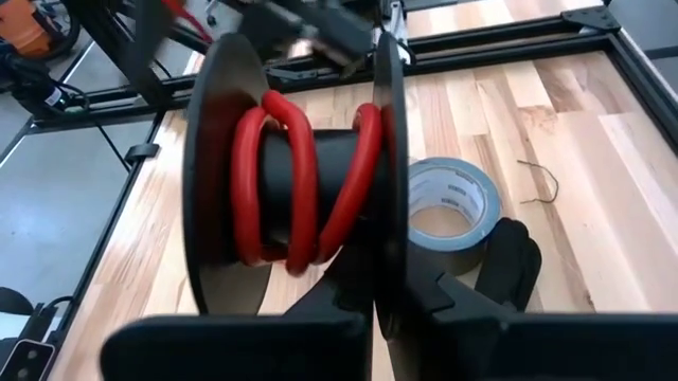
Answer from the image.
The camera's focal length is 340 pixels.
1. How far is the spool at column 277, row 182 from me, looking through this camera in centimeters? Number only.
9.4
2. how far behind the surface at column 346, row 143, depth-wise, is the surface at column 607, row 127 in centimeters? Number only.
32.6
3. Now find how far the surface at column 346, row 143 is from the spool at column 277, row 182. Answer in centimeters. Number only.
2.3
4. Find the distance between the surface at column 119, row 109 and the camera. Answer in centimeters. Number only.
63.8
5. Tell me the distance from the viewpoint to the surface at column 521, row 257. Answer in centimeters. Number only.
30.7
